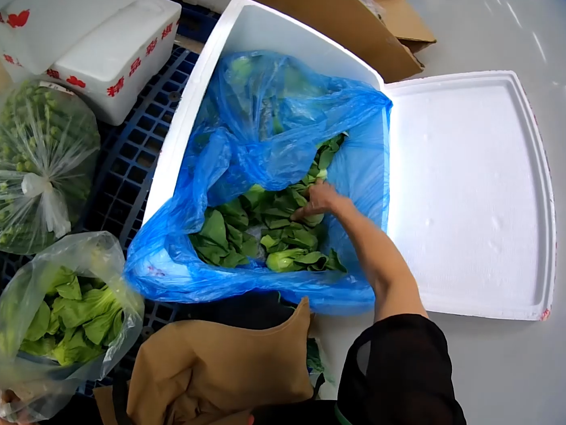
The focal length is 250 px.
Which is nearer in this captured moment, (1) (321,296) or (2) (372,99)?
(1) (321,296)

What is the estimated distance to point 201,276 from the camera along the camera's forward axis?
297 mm

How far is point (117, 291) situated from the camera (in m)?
0.354

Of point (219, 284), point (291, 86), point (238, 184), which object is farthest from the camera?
point (291, 86)

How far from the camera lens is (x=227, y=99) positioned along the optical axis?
1.527 ft

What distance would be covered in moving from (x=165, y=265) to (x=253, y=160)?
22.6 centimetres

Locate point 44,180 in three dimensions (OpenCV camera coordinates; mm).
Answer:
(-427, -66, 289)

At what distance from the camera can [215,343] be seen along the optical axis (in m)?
0.245

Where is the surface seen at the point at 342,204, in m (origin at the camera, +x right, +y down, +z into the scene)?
(0.121, -0.016, 0.494)

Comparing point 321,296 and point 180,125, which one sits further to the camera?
point 321,296

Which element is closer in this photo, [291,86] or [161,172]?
[161,172]

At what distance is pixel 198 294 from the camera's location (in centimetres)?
27.1

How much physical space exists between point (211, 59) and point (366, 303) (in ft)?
1.757

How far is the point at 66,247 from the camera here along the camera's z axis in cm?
29.3

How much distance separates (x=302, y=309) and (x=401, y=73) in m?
0.913

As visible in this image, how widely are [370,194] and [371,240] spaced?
0.500 ft

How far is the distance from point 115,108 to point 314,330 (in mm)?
940

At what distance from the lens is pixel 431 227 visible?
1.609ft

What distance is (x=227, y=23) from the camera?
0.364 meters

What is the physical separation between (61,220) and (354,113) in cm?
68.5

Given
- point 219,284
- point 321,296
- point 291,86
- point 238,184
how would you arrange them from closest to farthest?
point 219,284 < point 321,296 < point 238,184 < point 291,86

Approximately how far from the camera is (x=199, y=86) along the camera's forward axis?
1.075 feet

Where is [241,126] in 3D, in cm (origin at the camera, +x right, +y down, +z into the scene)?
(-7.6, -16.4, 44.9)
